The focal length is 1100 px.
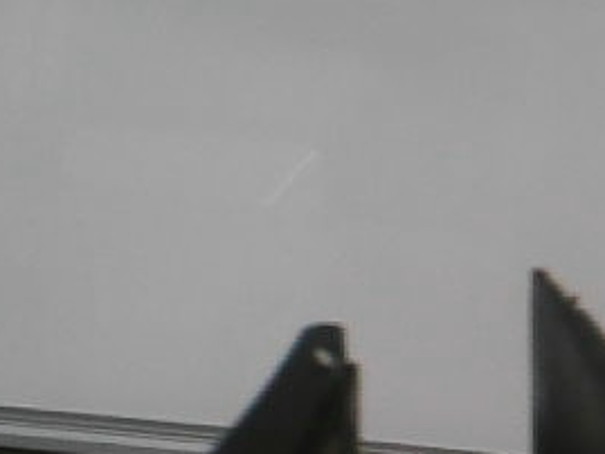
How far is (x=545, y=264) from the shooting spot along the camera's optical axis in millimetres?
375

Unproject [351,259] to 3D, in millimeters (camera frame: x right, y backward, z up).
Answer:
(17, -386, -11)

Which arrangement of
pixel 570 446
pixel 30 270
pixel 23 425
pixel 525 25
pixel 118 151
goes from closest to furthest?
pixel 570 446 → pixel 525 25 → pixel 118 151 → pixel 30 270 → pixel 23 425

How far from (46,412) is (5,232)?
3.06 inches

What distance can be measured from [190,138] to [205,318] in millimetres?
71

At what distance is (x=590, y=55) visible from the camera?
0.34 m

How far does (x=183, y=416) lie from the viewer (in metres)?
0.43

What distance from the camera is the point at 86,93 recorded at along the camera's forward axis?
366mm

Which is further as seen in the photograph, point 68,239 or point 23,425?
point 23,425

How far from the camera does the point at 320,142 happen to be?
1.192ft

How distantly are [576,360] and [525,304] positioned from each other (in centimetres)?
29.0

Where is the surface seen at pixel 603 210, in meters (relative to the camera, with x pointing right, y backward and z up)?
(0.100, -0.361, 0.005)

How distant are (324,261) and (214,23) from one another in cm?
9.2

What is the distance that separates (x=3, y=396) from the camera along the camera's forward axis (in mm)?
436

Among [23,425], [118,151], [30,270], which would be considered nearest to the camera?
[118,151]

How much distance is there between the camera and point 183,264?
1.297 feet

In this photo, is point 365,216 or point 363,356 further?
point 363,356

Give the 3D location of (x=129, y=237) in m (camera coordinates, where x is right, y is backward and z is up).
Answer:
(-0.059, -0.392, -0.003)

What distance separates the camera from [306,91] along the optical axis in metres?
0.35

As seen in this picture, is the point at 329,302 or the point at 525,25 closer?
the point at 525,25

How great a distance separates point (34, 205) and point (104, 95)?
50 mm

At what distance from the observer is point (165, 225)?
388 millimetres

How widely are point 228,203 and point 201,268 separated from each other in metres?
0.03
